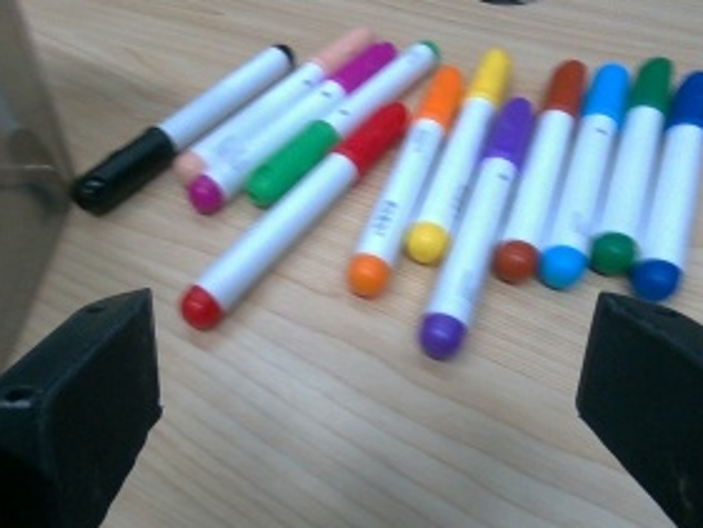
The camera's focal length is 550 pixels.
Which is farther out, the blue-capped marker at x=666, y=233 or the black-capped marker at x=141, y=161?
The black-capped marker
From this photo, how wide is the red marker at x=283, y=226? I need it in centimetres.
1.5 cm
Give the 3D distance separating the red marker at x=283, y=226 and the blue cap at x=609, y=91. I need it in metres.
0.158 m
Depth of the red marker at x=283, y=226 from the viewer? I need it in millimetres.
199 mm
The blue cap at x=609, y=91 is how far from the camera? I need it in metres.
0.235 m
